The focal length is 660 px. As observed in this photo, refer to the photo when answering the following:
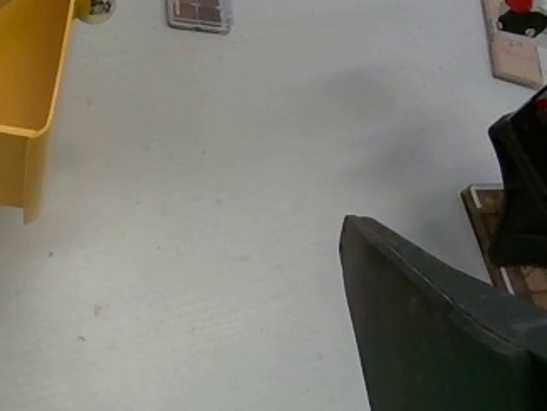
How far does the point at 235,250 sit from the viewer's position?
1.462ft

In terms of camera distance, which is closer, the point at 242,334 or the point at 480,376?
the point at 480,376

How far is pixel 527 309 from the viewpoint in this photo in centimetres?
9.8

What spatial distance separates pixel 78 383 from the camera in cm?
37.2

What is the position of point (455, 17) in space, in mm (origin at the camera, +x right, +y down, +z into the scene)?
(171, -178, 638)

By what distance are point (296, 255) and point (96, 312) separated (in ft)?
0.467

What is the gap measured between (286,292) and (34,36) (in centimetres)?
22.8

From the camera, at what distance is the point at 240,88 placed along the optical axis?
50.9cm

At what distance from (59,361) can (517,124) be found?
30.0 centimetres

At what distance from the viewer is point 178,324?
408 mm

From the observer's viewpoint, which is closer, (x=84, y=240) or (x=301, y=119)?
(x=84, y=240)

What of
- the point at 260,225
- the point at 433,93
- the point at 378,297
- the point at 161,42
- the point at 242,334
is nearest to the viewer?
the point at 378,297

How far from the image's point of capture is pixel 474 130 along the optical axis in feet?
1.893

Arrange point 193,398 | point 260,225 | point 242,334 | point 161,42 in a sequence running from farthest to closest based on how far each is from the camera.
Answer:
point 161,42 → point 260,225 → point 242,334 → point 193,398

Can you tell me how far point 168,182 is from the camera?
44.9 centimetres

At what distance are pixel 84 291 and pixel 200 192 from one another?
0.107 metres

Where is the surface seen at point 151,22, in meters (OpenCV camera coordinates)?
(-0.096, -0.145, 0.507)

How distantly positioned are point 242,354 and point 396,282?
1.022 feet

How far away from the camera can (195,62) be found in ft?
1.652

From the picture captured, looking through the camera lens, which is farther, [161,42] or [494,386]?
[161,42]

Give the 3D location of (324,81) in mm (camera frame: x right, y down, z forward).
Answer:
(41, -102, 542)

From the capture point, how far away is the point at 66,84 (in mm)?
453

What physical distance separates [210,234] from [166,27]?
0.178 metres
